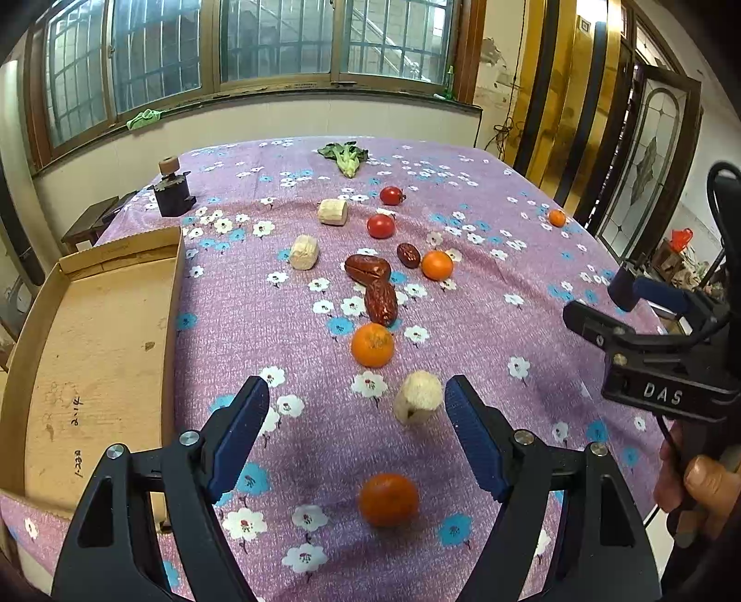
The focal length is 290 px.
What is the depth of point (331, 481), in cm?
15.3
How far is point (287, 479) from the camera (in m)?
0.151
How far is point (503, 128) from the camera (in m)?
1.225
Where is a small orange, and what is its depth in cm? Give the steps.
Location: (436, 264)
Edge pixels: (423, 258), (451, 273)
Size in pixels = sqrt((451 - 423)^2 + (273 - 258)^2) = 32 px
Physical size: about 3.3 cm
Depth = focal length * physical size / size in pixels = 290 * 3.3 / 32 = 29.9 cm
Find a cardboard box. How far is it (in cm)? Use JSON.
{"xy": [122, 389], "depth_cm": 16.8}
